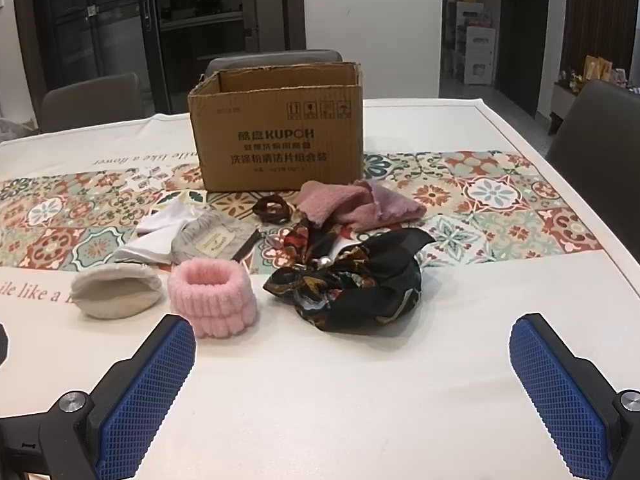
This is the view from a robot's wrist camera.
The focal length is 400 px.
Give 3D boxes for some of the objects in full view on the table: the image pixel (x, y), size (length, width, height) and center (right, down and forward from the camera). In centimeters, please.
black patterned scarf: [373, 282]; [16.7, 11.2, 5.5]; [1.9, 3.0, 38.6] cm

